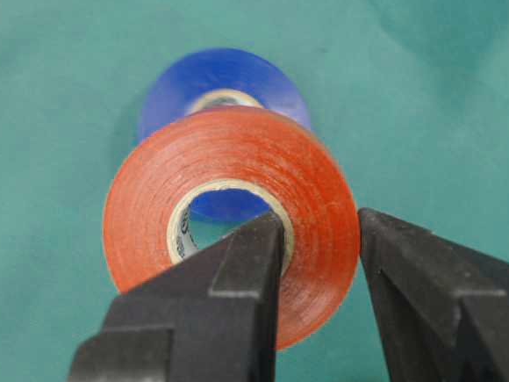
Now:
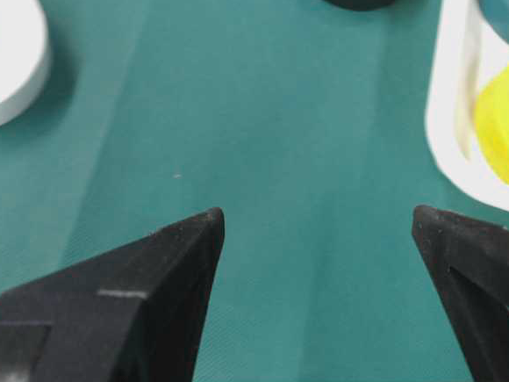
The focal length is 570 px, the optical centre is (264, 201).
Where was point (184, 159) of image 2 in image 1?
out of view
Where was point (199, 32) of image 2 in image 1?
out of view
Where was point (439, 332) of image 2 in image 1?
out of view
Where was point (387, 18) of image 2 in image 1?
out of view
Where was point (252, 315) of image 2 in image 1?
out of view
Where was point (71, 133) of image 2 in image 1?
out of view
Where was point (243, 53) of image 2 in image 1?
out of view
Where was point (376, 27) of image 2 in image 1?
out of view
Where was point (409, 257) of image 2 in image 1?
out of view
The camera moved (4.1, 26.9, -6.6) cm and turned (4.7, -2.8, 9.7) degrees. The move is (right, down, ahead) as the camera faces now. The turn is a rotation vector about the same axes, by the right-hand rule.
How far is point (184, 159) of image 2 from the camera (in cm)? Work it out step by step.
Same point in image 1: out of view, so can't triangulate
Depth by eye ≈ 25.3 cm
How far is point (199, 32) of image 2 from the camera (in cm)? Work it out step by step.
Same point in image 1: out of view, so can't triangulate
Depth by eye ≈ 27.3 cm
